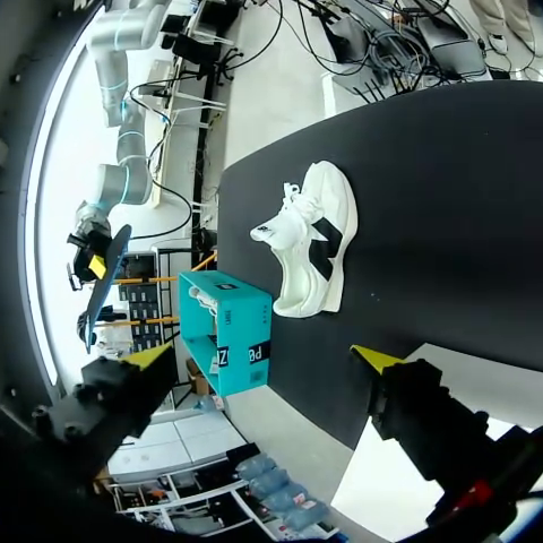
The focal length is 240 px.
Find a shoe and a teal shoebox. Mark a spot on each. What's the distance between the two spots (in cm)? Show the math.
Shoe: pixel (312, 231), depth ≈ 38.9 cm
Teal shoebox: pixel (229, 344), depth ≈ 57.0 cm
Offset in the image plane ≈ 30.3 cm
Depth offset = 57.0 − 38.9 = 18.1 cm
Distance = √(offset in the image plane² + depth offset²) = √(30.3² + 18.1²) = 35.3 cm
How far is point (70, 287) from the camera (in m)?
2.513
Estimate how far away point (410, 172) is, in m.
0.293
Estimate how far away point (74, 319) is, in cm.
257.9
